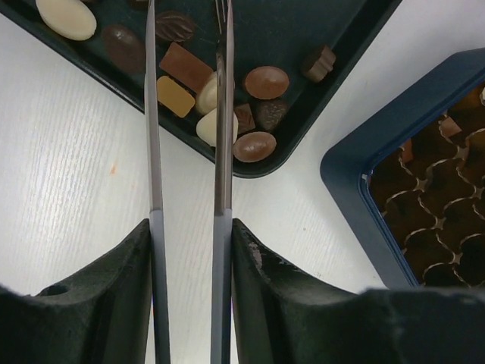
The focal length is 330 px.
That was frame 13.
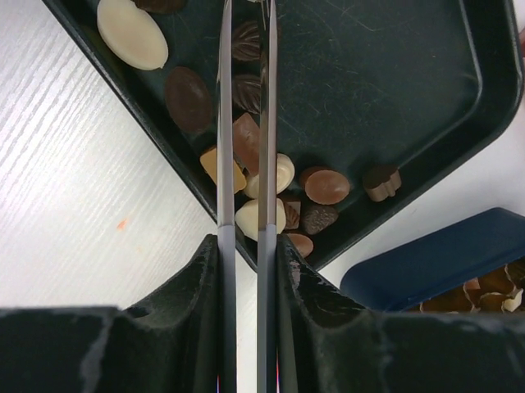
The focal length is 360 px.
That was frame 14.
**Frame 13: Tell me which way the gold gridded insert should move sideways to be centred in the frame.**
left

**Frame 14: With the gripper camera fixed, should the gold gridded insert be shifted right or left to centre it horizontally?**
left

